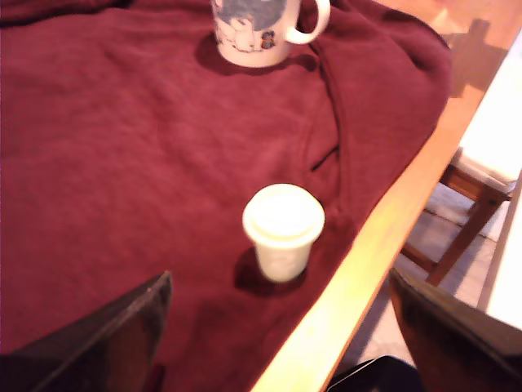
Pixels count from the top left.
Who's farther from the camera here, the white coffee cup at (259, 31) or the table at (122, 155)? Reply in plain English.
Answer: Between the white coffee cup at (259, 31) and the table at (122, 155), the object deeper in the scene is the white coffee cup.
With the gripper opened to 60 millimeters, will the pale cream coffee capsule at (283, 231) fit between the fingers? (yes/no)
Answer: yes
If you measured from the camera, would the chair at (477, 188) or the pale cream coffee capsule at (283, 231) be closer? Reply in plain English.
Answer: Comparing the chair at (477, 188) with the pale cream coffee capsule at (283, 231), the nearer to the camera is the pale cream coffee capsule.
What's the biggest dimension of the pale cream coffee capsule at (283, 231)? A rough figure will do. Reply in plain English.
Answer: The span of the pale cream coffee capsule at (283, 231) along its longest direction is 49 millimeters.
